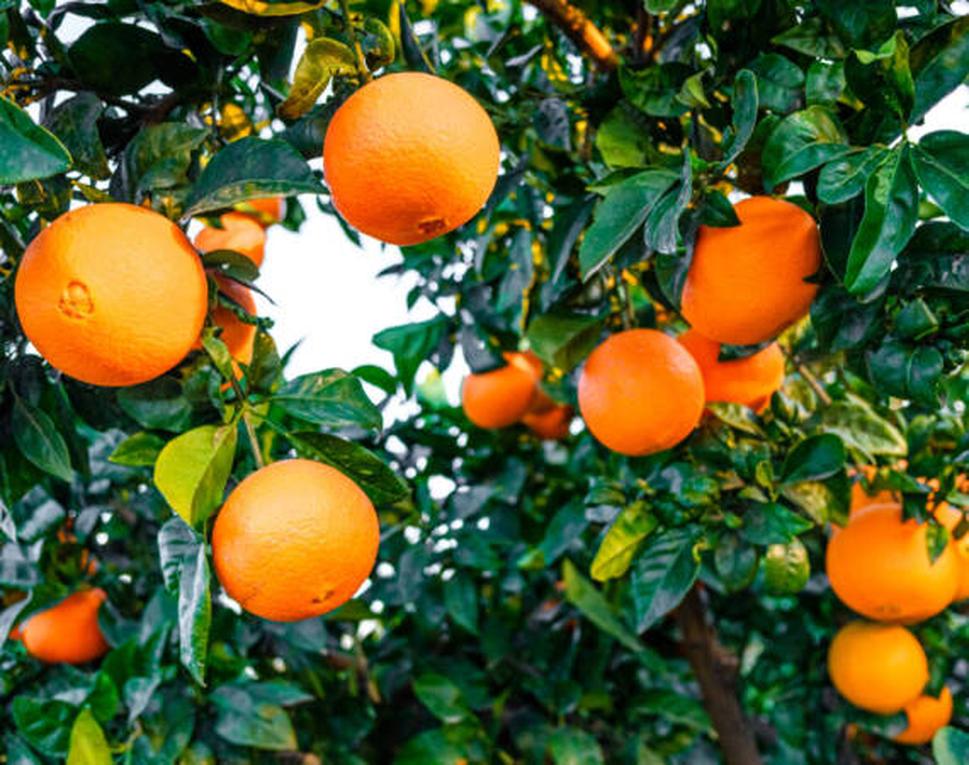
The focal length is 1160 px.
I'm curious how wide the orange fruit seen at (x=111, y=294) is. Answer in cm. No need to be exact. 8
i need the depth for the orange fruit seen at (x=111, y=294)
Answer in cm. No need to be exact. 51
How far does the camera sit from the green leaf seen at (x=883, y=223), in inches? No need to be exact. 20
